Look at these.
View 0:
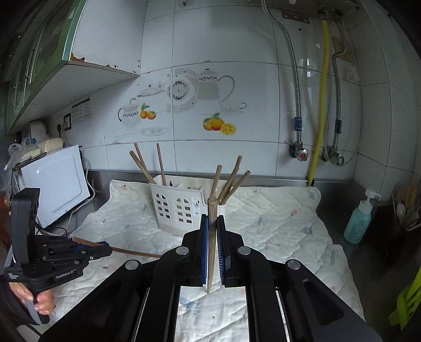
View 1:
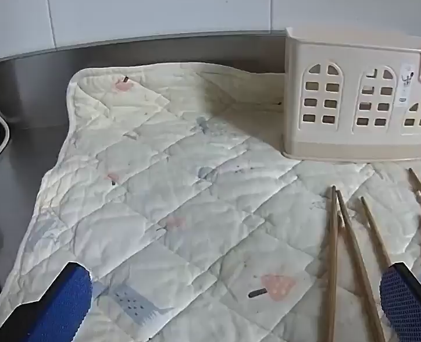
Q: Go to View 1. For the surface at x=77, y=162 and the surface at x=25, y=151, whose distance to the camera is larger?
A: the surface at x=25, y=151
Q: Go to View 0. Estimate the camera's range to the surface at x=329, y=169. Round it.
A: 44 centimetres
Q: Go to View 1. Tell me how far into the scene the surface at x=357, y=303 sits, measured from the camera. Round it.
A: 25 centimetres
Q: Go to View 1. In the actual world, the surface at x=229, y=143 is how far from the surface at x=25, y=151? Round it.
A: 31 centimetres
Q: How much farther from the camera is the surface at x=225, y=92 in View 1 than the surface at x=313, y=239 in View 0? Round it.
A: 16 centimetres
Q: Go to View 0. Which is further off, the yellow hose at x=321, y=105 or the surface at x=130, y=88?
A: the surface at x=130, y=88
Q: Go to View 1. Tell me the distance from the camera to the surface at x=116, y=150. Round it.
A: 45 centimetres
